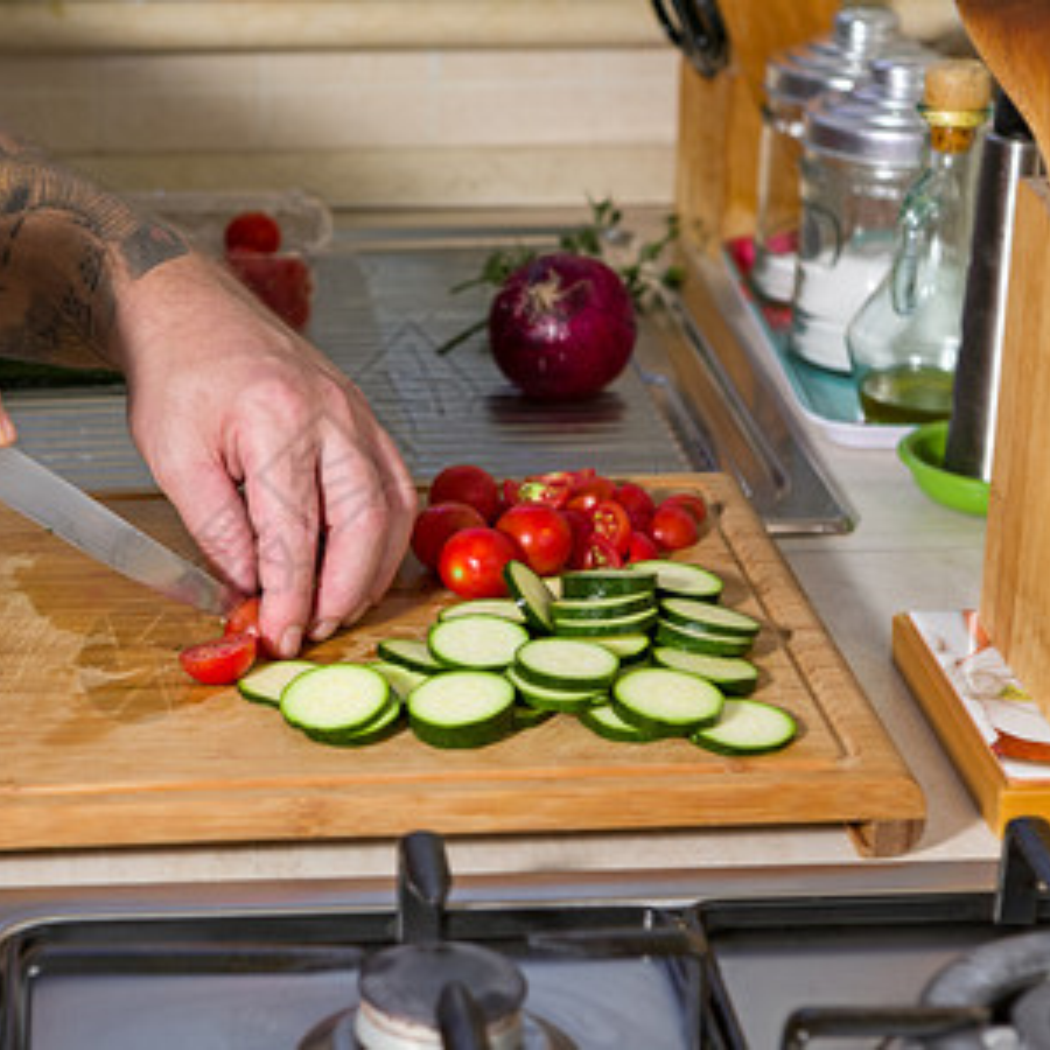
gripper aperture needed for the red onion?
Around 0.2 ft, I'd say.
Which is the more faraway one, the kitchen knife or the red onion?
the red onion
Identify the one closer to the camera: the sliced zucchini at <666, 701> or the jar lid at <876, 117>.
It's the sliced zucchini.
